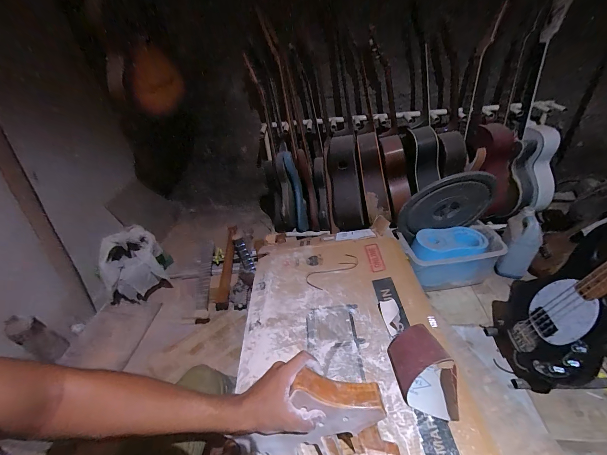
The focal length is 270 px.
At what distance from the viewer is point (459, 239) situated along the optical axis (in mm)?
1250

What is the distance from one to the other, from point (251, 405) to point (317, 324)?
1.316 ft

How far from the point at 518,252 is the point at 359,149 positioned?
84.4cm

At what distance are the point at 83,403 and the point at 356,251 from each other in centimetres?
78.9

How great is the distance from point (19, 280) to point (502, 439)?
1749 mm

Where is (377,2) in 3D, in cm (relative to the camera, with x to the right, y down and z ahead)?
(27.7, -84.1, 101.6)

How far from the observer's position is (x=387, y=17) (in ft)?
3.587

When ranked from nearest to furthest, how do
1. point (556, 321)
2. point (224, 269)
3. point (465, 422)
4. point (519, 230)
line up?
point (465, 422), point (556, 321), point (519, 230), point (224, 269)

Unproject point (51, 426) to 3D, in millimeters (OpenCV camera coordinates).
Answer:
(-274, 216, 295)

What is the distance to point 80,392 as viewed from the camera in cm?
31.6

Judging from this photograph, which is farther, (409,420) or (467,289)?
(467,289)

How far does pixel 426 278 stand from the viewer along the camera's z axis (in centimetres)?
122.7

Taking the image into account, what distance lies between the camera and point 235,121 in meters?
1.550

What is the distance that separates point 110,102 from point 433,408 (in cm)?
183.9

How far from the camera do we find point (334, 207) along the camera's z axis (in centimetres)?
147.0

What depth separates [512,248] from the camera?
117.3cm

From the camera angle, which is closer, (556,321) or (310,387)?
(310,387)

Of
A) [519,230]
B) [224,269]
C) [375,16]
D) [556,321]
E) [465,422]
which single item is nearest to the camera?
[465,422]

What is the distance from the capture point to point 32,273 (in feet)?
3.943

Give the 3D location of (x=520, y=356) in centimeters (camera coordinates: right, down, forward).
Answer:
(73.2, 43.6, 91.8)

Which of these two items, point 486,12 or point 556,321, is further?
point 486,12

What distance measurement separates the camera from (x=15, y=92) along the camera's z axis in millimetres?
1203

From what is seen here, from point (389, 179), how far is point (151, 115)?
1334mm
